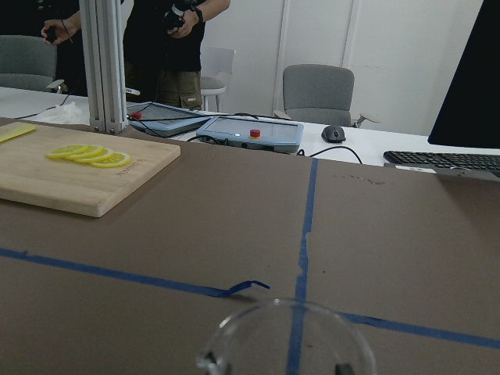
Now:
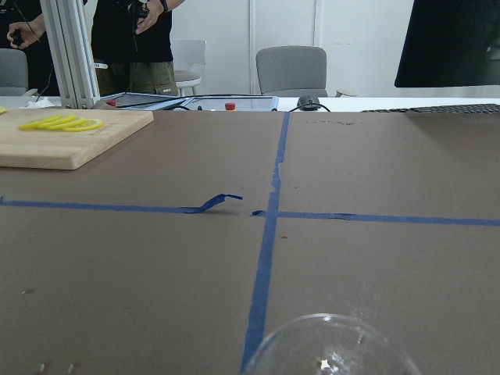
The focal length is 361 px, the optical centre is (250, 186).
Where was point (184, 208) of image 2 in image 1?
[209, 287]
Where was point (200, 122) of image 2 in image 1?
[226, 163]
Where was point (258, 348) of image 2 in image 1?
out of view
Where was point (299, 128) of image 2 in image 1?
[327, 184]
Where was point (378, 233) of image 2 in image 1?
[410, 353]
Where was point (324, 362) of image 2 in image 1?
out of view
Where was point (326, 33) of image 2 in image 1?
[357, 54]
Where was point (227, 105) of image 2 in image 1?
[252, 132]
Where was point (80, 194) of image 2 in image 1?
[103, 253]
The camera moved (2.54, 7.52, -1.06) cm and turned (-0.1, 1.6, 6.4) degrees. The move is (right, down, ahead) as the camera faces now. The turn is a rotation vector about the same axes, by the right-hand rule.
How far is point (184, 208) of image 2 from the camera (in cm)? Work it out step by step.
Match in image 1: (209, 287)
Lens distortion: small
Corrected for the turn = (209, 287) rotated by (0.1, -1.6, -6.4) degrees = (210, 291)
Shift in y = 291 - 208 = 83 px
Pixels from centre = 291 - 186 = 105 px
Depth = (focal length * move down - pixels from centre * move ahead) / shift = (361 * 7.52 - 105 * (-1.06)) / 83 = (2714.72 - (-111.3)) / 83 = 2826.02 / 83 = 34.0 cm
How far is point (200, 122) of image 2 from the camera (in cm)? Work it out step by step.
Match in image 1: (226, 163)
Lens distortion: small
Corrected for the turn = (226, 163) rotated by (0.1, -1.6, -6.4) degrees = (213, 166)
Shift in y = 166 - 122 = 44 px
Pixels from centre = 166 - 186 = -20 px
Depth = (focal length * move down - pixels from centre * move ahead) / shift = (361 * 7.52 - (-20) * (-1.06)) / 44 = (2714.72 - 21.2) / 44 = 2693.52 / 44 = 61.2 cm
